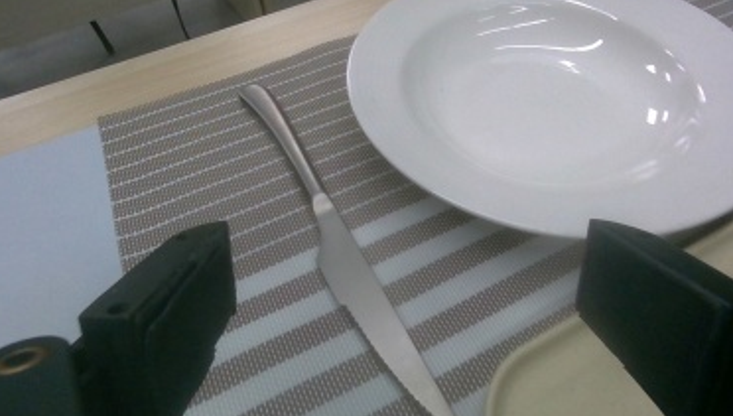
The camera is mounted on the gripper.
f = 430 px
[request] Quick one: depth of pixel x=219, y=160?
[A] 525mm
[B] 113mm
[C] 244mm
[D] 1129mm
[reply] [C]
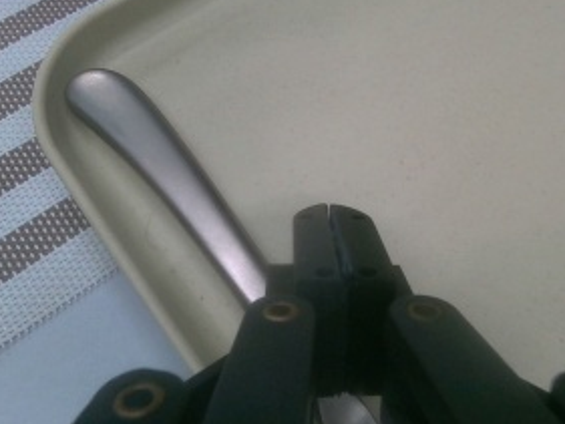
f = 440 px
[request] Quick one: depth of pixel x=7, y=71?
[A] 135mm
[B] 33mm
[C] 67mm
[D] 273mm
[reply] [A]
